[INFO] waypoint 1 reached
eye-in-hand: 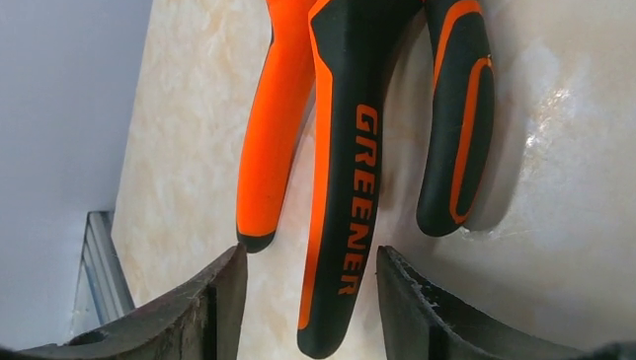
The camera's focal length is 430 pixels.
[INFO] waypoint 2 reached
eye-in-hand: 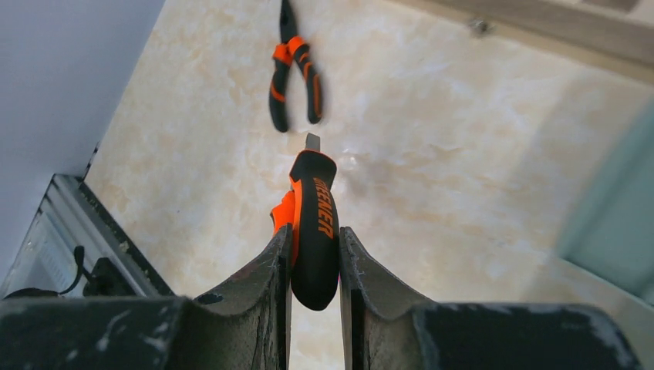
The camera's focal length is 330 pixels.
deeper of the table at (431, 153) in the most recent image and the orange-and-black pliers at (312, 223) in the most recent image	The table
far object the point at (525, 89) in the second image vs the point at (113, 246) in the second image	The point at (113, 246) in the second image
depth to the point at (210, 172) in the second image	406 mm
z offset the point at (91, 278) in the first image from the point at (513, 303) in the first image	390 mm
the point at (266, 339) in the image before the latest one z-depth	212 mm
